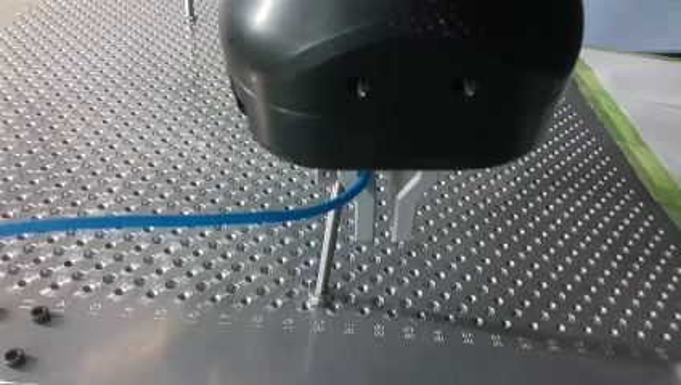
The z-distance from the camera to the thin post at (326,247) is 0.30 m.
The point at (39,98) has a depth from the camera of 0.48 m.
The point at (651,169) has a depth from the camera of 0.54 m.
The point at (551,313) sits 0.35 m from the camera.
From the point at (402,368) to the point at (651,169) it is 0.41 m.
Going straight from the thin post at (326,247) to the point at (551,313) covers 0.18 m.
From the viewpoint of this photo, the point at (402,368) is 0.30 m away.
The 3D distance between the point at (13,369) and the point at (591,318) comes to 0.37 m.
